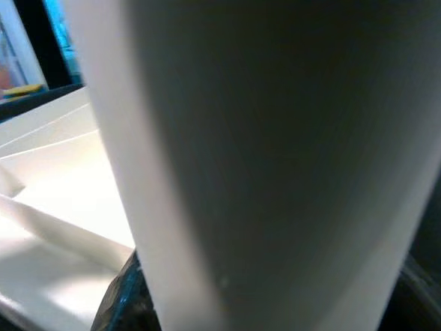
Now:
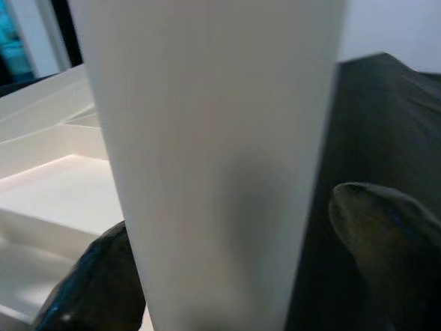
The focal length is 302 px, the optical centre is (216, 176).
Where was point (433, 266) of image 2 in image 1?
out of view
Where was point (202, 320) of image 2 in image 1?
out of view
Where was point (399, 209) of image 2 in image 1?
on the gripper
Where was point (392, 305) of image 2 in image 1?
on the gripper
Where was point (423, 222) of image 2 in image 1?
on the gripper
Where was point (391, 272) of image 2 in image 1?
on the gripper
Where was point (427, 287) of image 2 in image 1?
out of view
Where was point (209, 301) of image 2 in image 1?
out of view
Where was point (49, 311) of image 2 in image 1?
on the gripper
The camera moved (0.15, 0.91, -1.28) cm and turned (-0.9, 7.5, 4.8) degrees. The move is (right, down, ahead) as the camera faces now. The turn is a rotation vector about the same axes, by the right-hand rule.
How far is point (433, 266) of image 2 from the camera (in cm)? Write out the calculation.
Match in image 1: out of view, so can't triangulate
Estimated depth ~ 6.0 cm
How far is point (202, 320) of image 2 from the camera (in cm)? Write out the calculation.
Match in image 1: out of view, so can't triangulate
Estimated depth ~ 6.3 cm
